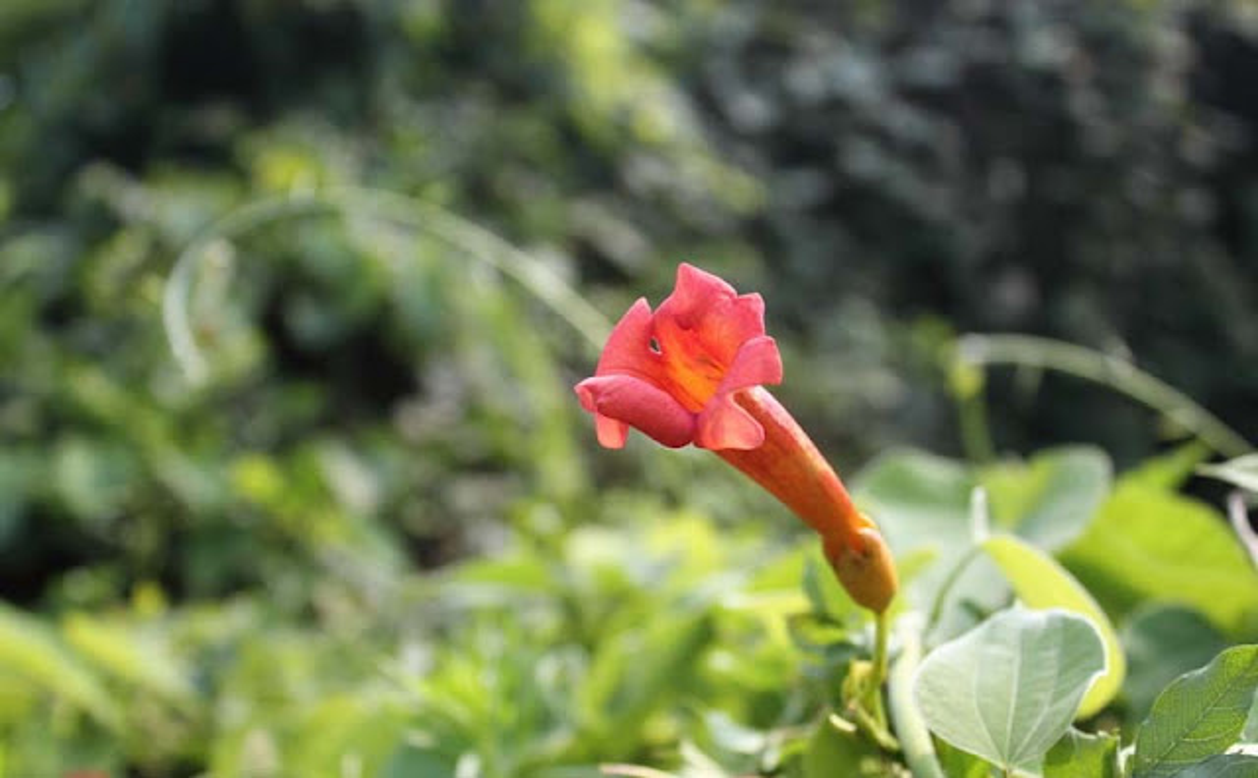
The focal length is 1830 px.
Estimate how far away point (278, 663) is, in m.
0.72
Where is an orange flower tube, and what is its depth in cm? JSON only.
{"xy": [730, 413], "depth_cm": 30.1}
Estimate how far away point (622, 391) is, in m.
0.31
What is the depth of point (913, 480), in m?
0.49
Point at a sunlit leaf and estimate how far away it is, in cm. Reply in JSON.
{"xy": [1011, 684], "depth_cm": 31.0}
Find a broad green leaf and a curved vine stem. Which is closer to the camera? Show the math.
Broad green leaf: pixel (1066, 596), depth ≈ 35.5 cm
Curved vine stem: pixel (378, 211), depth ≈ 57.8 cm
Comparison: 35.5 < 57.8
Closer to the camera: broad green leaf
